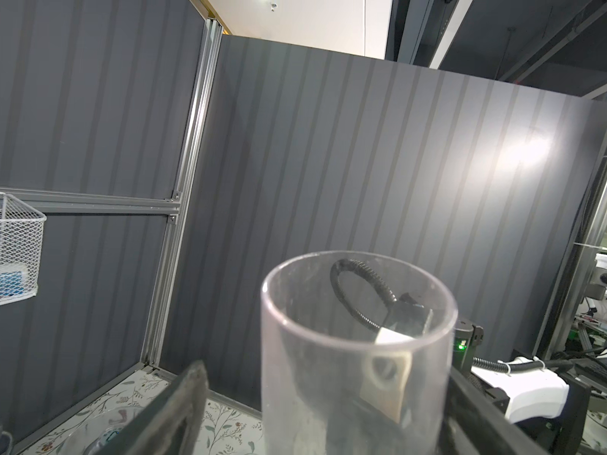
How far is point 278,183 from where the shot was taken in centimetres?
71.4

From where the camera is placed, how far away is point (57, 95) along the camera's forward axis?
45.0 centimetres

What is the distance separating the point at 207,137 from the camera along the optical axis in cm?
75.8

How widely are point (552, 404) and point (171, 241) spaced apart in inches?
34.96

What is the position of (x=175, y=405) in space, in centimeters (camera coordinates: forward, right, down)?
(7.6, -3.7, 4.8)

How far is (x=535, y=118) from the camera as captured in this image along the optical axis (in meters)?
0.563

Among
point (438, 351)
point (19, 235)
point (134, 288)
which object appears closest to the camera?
point (438, 351)

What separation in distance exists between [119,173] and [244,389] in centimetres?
63.8

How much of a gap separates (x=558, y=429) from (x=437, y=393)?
0.497 meters

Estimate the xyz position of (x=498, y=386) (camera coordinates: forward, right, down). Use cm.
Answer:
(32.9, 26.3, 20.0)

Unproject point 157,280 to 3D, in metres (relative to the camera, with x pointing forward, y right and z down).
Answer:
(0.788, -0.436, 0.147)

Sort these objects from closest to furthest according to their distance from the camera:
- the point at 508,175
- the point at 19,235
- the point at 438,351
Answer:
the point at 438,351
the point at 19,235
the point at 508,175

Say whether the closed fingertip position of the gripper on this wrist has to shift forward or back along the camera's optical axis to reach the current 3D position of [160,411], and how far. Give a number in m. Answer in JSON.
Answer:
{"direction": "back", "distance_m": 0.023}

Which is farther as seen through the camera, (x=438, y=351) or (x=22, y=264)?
(x=22, y=264)

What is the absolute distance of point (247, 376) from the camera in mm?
767

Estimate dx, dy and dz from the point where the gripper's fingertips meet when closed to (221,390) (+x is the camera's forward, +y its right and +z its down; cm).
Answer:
(69.6, -25.1, 41.3)

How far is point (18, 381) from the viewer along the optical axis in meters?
0.509

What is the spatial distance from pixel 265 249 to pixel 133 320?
41.4 centimetres

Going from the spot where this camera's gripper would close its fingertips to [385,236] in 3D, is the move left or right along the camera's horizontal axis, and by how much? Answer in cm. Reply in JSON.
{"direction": "right", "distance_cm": 21.0}

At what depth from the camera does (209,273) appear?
0.779m

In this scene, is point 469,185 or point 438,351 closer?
point 438,351

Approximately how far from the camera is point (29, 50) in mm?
404

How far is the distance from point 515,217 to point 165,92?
0.899 metres

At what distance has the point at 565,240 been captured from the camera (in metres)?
0.566

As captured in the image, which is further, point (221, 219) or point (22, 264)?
point (221, 219)

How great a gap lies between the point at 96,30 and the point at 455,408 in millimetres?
692

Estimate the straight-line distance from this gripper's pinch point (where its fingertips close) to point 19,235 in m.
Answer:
0.455
